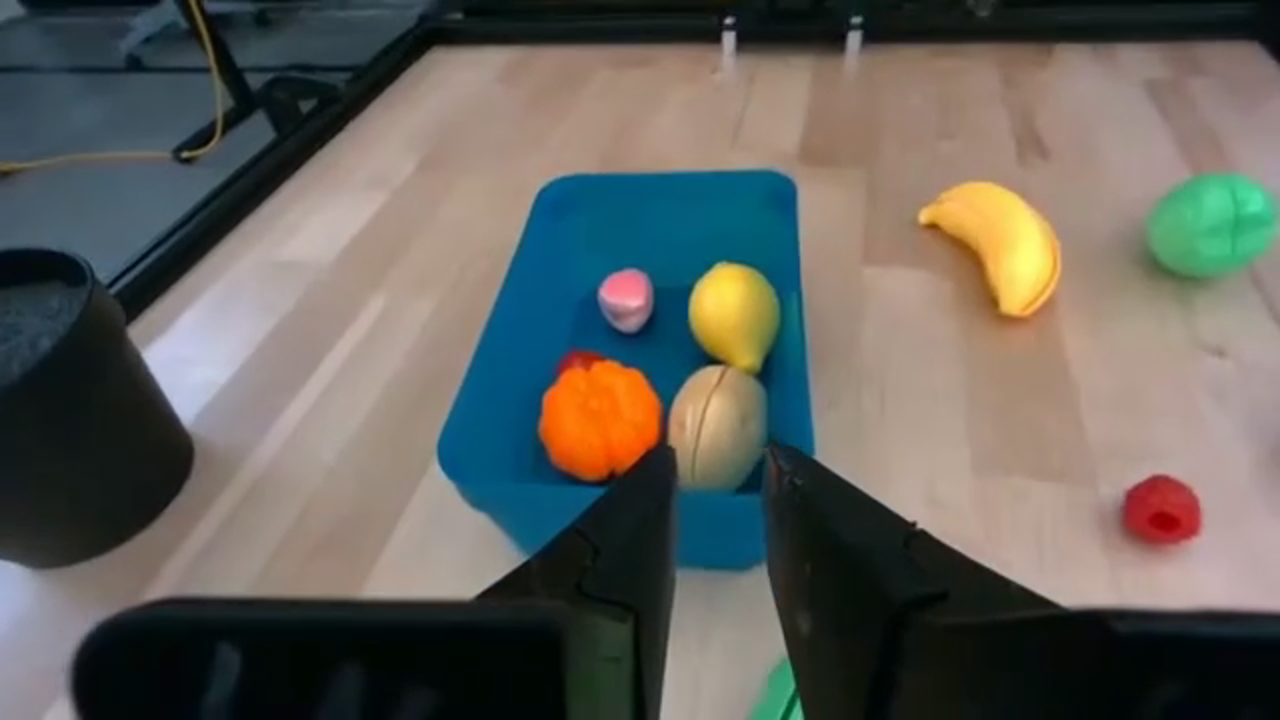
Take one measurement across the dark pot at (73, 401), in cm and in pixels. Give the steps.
Actual size ≈ 12.0 cm
Edge pixels: (96, 555), (97, 277)
Apparent size = √((97 − 96)² + (555 − 277)²) = 278 px
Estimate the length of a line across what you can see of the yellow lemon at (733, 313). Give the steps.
Actual size ≈ 4.3 cm
Edge pixels: (691, 296), (778, 331)
Apparent size = √((778 − 691)² + (331 − 296)²) = 94 px
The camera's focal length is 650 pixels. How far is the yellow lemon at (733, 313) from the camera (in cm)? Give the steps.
Depth = focal length × actual size / apparent size = 650 × 4.3 / 94 = 29.7 cm
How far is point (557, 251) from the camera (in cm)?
33.6
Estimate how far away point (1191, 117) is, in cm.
43.7
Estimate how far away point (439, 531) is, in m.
0.274
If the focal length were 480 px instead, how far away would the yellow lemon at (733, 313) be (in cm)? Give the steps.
Depth = focal length × actual size / apparent size = 480 × 4.3 / 94 = 22.0 cm
